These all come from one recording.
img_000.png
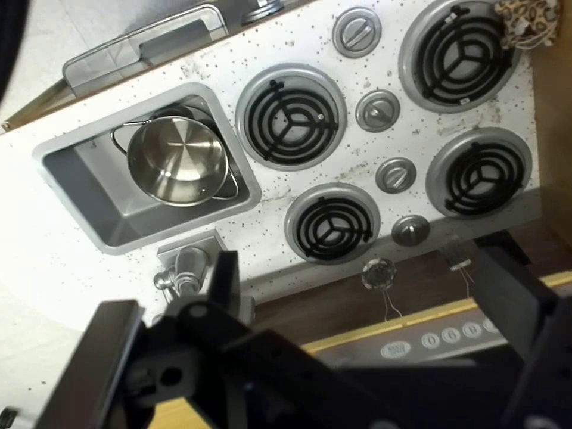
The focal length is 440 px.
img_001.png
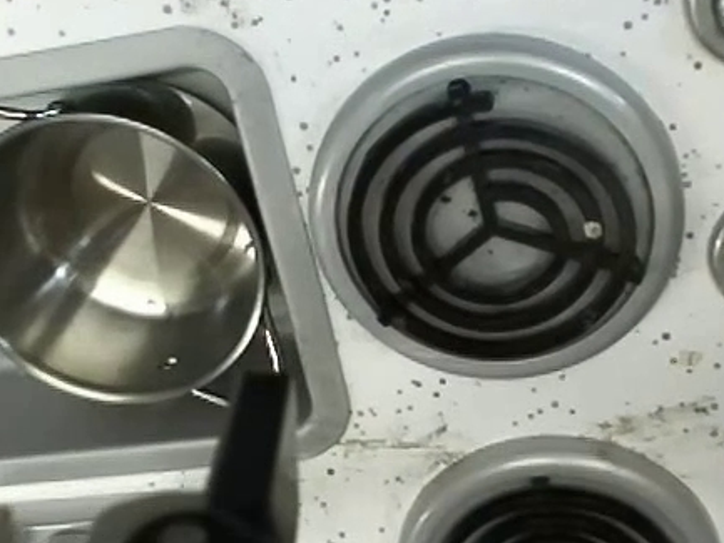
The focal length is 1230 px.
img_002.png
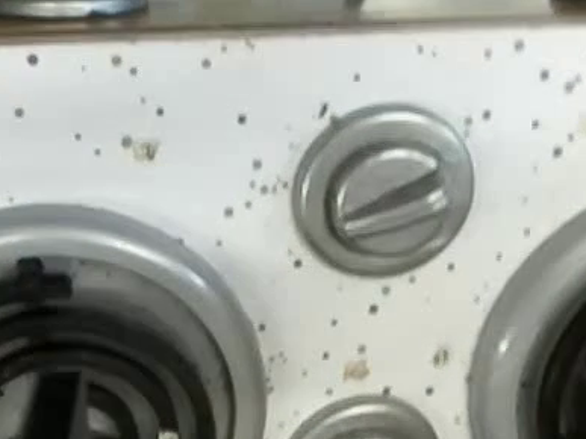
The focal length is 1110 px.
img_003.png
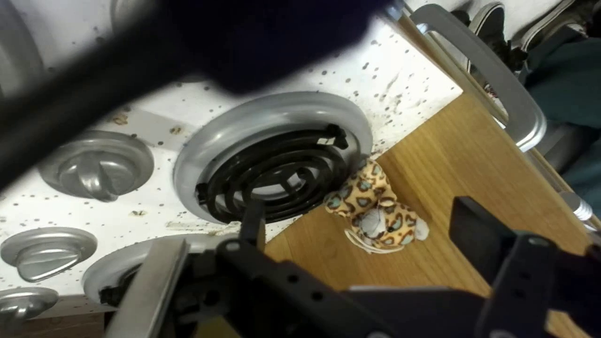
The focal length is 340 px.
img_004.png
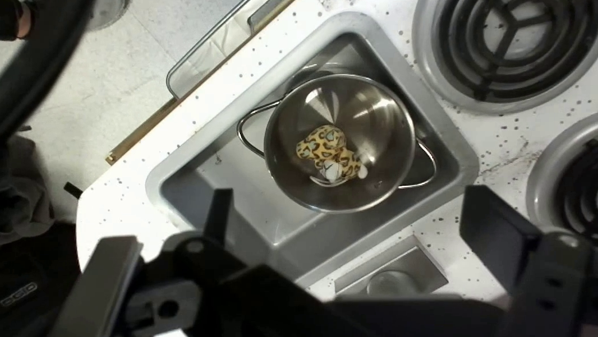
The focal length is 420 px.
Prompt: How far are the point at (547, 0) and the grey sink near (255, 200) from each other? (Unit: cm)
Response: About 29.0 cm apart.

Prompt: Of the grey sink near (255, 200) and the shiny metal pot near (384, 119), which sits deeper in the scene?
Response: I'd go with the grey sink.

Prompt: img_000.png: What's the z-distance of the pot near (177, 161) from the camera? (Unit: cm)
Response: About 57.1 cm from the camera.

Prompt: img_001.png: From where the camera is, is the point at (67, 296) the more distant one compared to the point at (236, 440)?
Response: yep

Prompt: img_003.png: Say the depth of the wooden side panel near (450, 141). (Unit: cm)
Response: Its depth is about 22.1 cm.

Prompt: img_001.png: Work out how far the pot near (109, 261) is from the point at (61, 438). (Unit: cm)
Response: Somewhere around 7.7 cm.

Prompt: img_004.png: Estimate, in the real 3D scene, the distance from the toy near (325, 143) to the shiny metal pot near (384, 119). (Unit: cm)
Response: About 5.4 cm, straight-line.

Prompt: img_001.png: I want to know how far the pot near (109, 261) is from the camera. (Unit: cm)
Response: Looks like 50.4 cm.

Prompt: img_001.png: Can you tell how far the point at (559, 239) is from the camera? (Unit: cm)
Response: The depth is 41.6 cm.

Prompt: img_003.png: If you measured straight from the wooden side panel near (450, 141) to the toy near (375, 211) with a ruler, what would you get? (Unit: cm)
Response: My estimate is 6.7 cm.

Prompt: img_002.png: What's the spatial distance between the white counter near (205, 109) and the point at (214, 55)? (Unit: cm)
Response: My estimate is 1.5 cm.

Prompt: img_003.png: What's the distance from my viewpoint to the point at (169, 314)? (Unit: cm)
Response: Its depth is about 8.5 cm.

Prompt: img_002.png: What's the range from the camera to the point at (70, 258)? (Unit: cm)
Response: 29.9 cm or so.

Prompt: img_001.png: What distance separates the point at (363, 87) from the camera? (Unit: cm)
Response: About 41.4 cm.

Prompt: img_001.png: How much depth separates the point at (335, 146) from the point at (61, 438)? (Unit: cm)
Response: Looks like 9.5 cm.

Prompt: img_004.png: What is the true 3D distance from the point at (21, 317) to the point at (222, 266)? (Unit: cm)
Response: I get 106.7 cm.

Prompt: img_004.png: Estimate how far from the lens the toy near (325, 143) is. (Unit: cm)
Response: I'd say 36.9 cm.

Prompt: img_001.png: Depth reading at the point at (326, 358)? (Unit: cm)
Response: Looks like 47.0 cm.

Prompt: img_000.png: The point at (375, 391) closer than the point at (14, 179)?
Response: yep

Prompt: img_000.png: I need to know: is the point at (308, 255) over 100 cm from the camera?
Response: nope

